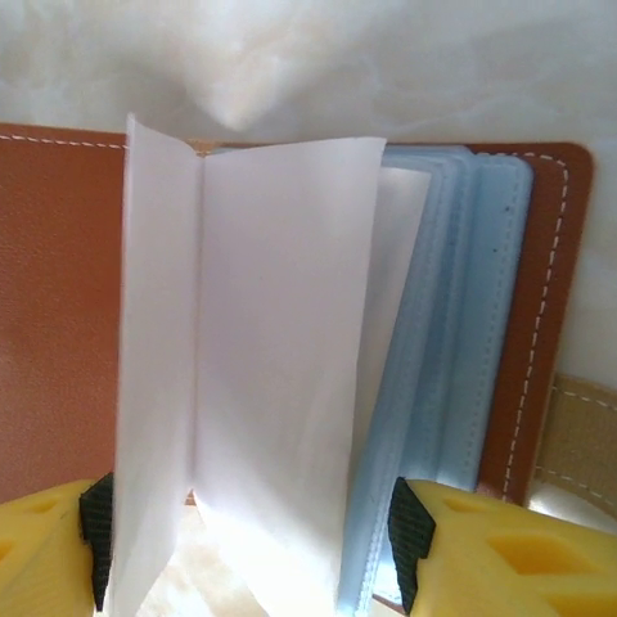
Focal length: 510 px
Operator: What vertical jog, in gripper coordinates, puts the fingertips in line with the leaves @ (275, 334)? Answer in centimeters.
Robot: up 2.6 cm
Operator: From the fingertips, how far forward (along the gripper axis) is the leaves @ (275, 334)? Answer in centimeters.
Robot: 1.9 cm
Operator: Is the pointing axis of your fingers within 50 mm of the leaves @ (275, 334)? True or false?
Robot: true
